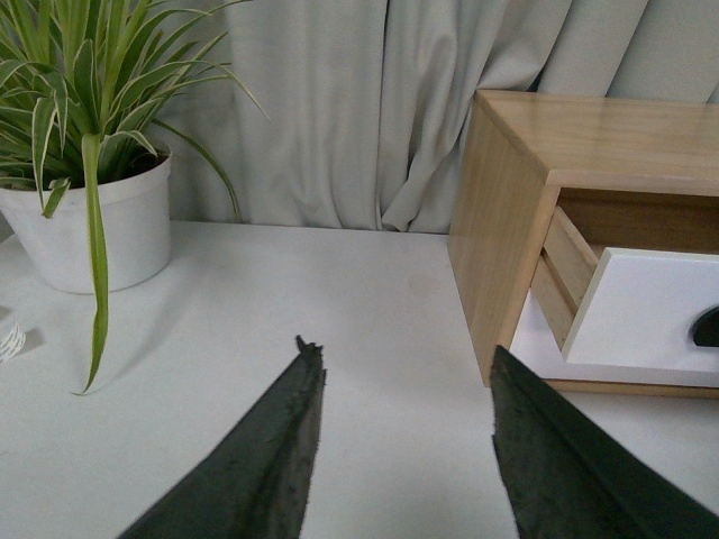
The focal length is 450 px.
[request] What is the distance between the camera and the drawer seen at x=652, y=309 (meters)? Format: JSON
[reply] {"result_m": 0.243}
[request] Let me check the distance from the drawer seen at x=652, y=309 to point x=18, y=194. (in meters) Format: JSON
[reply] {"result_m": 0.490}
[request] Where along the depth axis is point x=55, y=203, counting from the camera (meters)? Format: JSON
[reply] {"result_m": 0.364}
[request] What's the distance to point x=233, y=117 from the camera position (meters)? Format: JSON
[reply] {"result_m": 0.557}
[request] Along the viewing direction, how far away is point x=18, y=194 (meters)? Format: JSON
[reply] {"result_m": 0.389}
